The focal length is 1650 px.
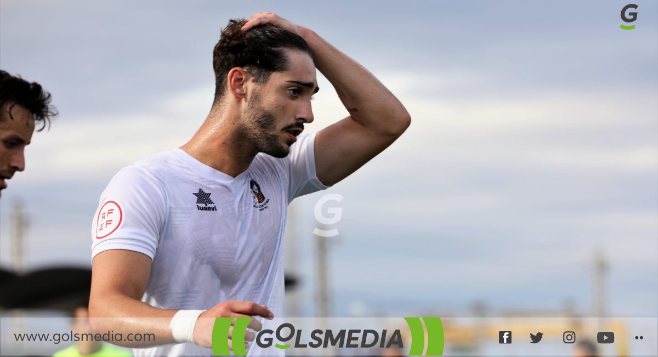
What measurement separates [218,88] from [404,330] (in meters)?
2.50

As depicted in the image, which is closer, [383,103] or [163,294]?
[163,294]

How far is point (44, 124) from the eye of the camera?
360 inches

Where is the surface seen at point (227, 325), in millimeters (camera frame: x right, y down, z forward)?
(-382, 552, 6211)

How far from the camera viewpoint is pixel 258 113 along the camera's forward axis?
8.53 m

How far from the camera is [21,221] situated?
2859 inches

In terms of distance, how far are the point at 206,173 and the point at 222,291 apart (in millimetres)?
646

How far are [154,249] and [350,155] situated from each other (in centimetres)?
228

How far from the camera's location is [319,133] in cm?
1002

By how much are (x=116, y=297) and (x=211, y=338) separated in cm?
82

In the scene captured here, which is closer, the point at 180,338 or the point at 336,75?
the point at 180,338

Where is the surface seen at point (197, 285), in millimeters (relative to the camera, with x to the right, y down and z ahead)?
(-649, 531, 8164)

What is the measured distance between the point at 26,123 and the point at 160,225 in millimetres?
1070

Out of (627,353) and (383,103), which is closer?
(383,103)

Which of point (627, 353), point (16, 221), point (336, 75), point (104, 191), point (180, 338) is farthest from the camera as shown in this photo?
point (16, 221)

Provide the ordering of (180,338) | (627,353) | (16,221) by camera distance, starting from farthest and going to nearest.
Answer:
(16,221) → (627,353) → (180,338)

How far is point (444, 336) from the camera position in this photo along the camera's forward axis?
8266 mm

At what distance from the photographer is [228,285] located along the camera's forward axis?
8359 mm

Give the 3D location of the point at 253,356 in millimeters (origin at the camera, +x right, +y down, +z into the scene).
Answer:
(-385, 903, 8375)

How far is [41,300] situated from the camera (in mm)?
27094

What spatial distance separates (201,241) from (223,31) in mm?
1461

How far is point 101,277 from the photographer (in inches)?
285

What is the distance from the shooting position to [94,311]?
709cm
